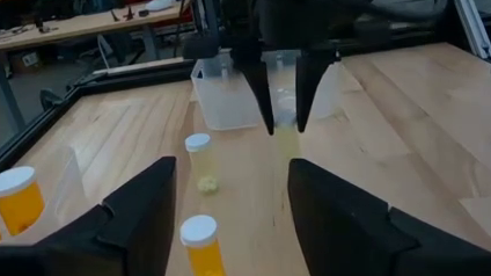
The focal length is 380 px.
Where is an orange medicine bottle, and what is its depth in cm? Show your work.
Position in the image: (198, 230)
Endpoints: (190, 261), (220, 255)
Apparent size = √((220 - 190)² + (261 - 255)²) = 31 px
Real size ≈ 2.2 cm
Depth = focal length × real size / apparent size = 380 × 2.2 / 31 = 27.0 cm
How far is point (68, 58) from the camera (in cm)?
401.6
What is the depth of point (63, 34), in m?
2.31
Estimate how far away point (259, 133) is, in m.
0.50
